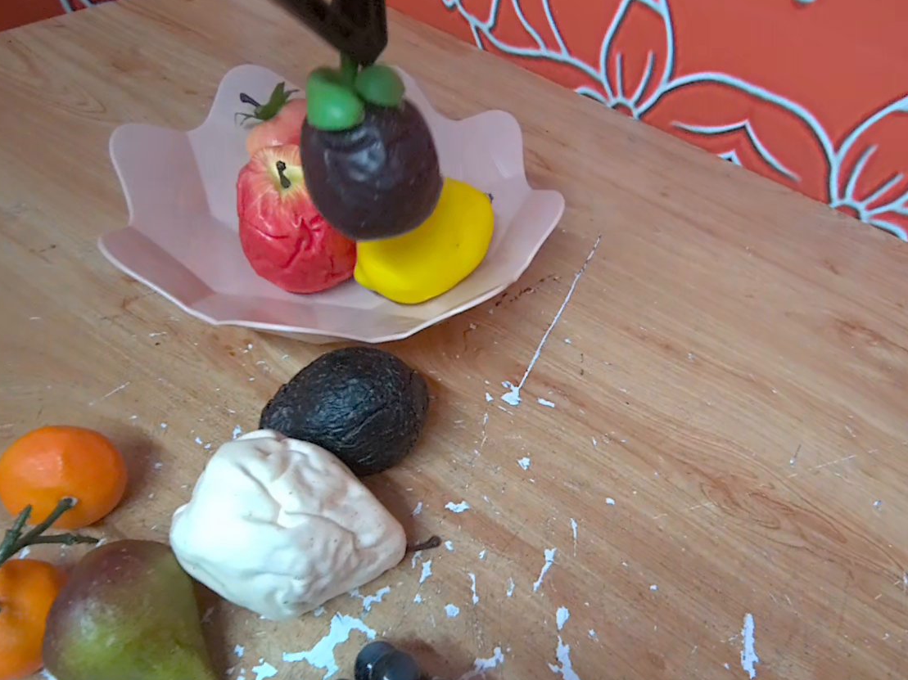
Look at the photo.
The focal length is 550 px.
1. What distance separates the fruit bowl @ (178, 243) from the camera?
0.315 m or so.
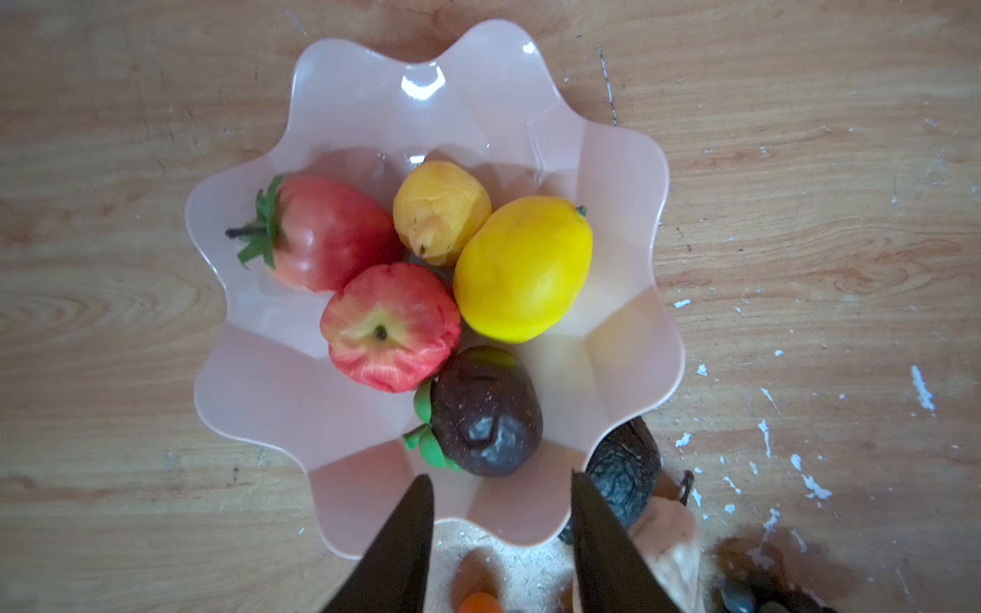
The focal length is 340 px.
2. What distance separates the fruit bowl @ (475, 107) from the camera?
0.193 m or so.
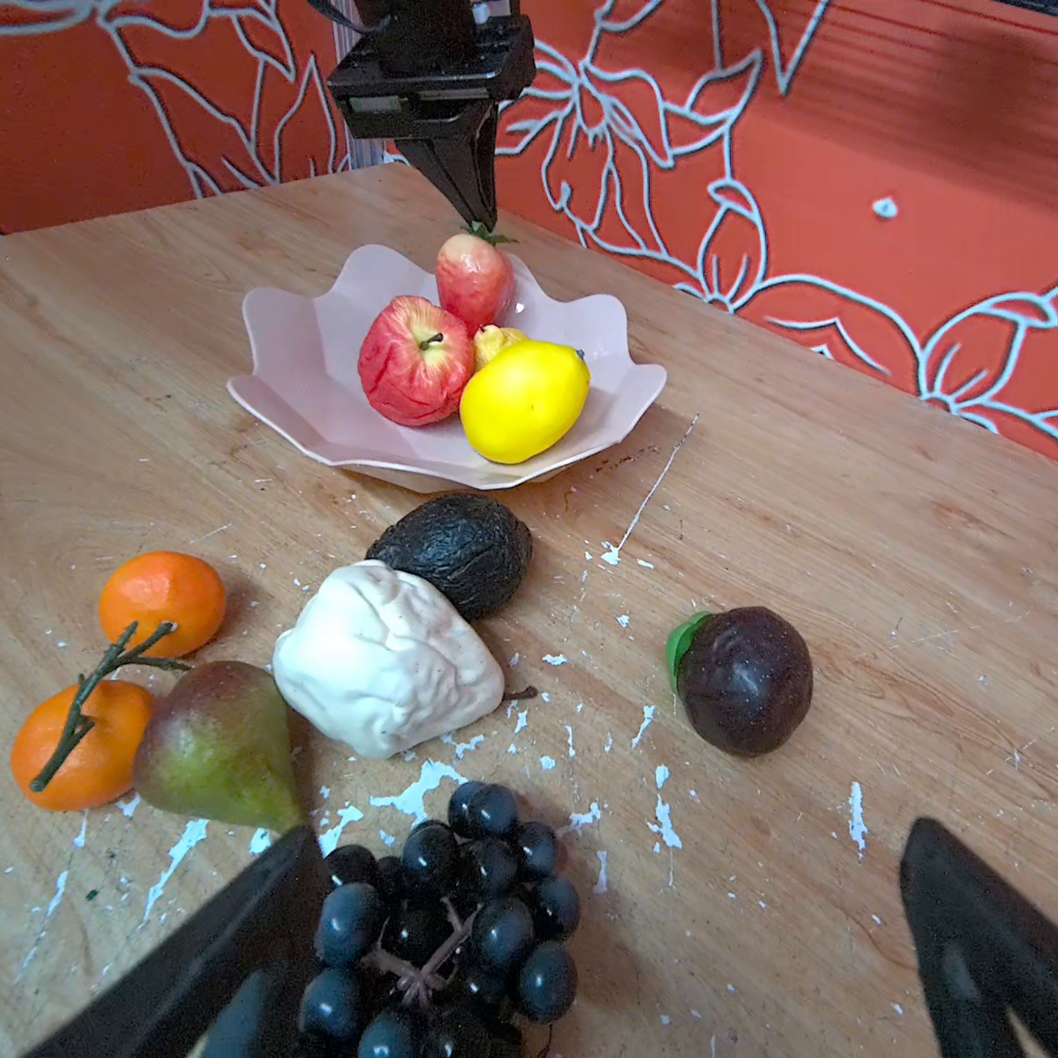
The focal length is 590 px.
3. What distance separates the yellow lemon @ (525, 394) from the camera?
0.349 m or so.
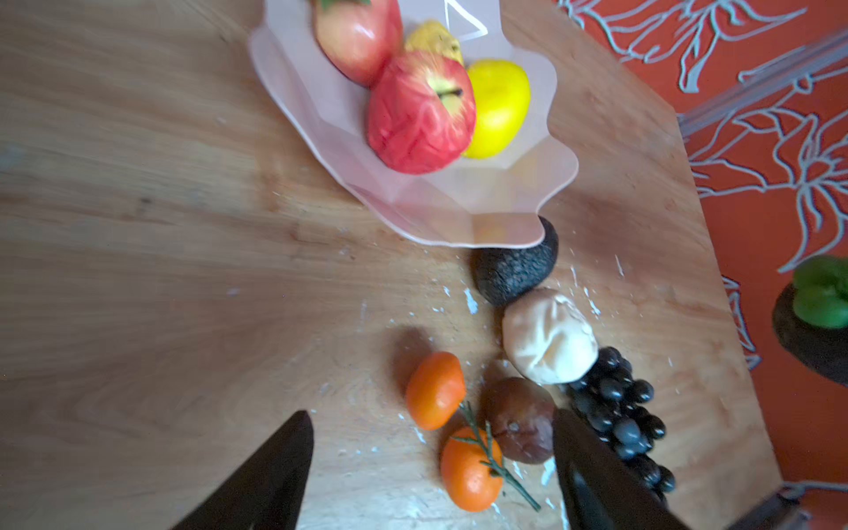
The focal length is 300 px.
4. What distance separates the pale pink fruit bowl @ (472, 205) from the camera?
0.246 m or so.
